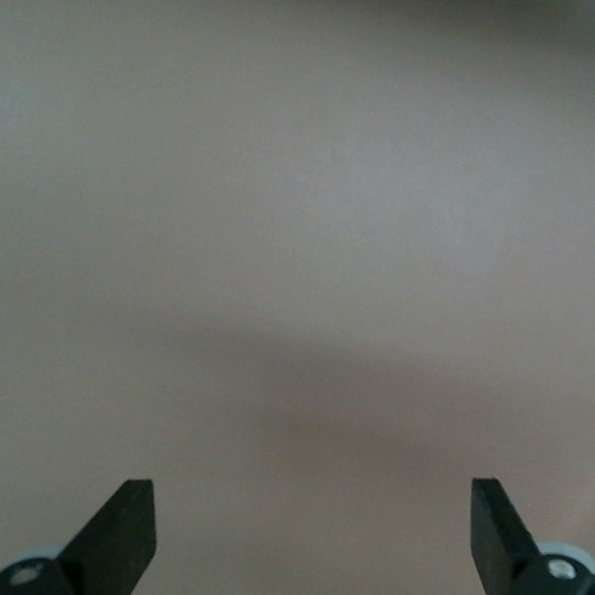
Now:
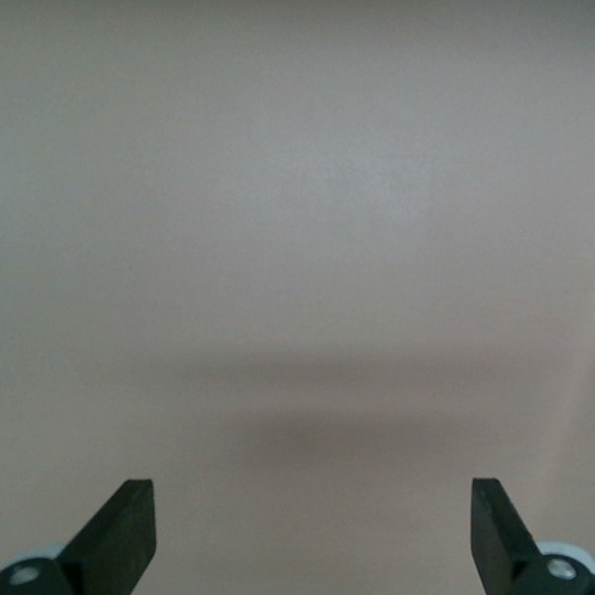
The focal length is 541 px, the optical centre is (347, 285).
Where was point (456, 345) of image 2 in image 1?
[492, 406]
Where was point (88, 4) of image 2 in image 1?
out of view
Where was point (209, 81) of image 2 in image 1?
[306, 94]
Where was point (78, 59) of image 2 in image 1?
[185, 47]
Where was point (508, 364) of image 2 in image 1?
[540, 437]
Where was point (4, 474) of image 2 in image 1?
[27, 429]
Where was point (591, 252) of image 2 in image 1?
out of view
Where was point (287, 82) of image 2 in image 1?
[381, 110]
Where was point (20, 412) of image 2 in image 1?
[55, 373]
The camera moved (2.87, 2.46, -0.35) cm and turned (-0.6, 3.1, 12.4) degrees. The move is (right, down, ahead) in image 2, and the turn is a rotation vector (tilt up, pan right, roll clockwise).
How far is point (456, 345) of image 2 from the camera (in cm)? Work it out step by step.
Same point in image 1: (492, 406)
Lens distortion: small
Corrected for the turn = (492, 406) rotated by (0.6, -3.1, -12.4) degrees = (483, 368)
Shift in x = 483 - 456 = 27 px
Pixels from centre = 483 - 347 = 136 px
Depth = (focal length * move right - pixels from centre * move ahead) / shift = (541 * 2.87 - 136 * (-0.35)) / 27 = (1552.67 - (-47.6)) / 27 = 1600.27 / 27 = 59.3 cm
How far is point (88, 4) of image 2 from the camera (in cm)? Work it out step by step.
Same point in image 1: out of view, so can't triangulate
Depth ≈ 56.1 cm
